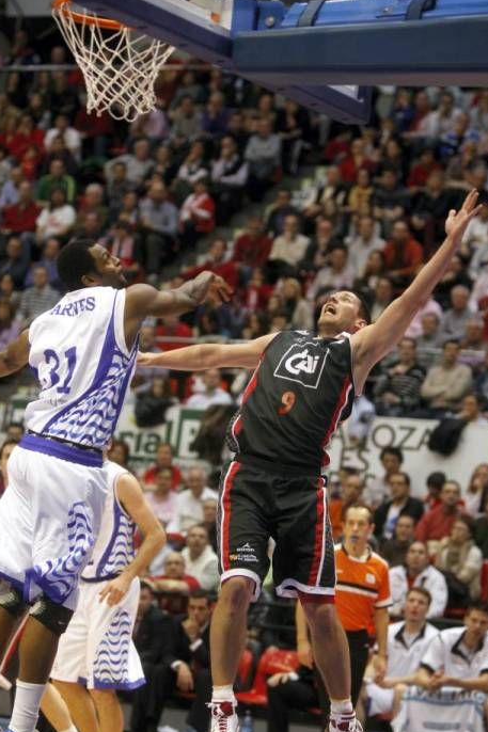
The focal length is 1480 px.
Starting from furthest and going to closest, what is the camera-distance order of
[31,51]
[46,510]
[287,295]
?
[31,51] > [287,295] > [46,510]

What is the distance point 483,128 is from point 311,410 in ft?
39.9

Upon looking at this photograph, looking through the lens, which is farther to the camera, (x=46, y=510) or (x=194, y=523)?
(x=194, y=523)

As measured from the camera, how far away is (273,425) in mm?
7391

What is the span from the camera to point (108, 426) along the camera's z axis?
700 cm

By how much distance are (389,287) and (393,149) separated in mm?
3156

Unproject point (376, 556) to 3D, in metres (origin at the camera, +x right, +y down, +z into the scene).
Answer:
(0.97, 1.40, 10.92)

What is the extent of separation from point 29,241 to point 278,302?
4817 millimetres

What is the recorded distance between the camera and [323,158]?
811 inches

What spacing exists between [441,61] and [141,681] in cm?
445

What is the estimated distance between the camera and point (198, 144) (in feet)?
66.6

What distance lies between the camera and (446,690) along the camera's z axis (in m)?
12.7

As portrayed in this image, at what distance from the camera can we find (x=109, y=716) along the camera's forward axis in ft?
29.2

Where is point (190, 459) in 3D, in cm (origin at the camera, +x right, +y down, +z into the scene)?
(-58, 102, 1618)

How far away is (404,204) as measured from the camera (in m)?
18.1

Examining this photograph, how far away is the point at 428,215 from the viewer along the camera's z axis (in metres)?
17.7

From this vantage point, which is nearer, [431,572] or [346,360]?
[346,360]

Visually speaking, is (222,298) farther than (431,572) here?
No

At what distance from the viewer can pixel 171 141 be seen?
21.0m

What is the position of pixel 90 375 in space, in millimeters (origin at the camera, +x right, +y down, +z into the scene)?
(-718, 42, 6918)

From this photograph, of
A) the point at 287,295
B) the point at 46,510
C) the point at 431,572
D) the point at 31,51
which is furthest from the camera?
the point at 31,51

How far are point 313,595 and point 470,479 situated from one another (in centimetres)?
766

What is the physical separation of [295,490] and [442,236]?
35.3 ft
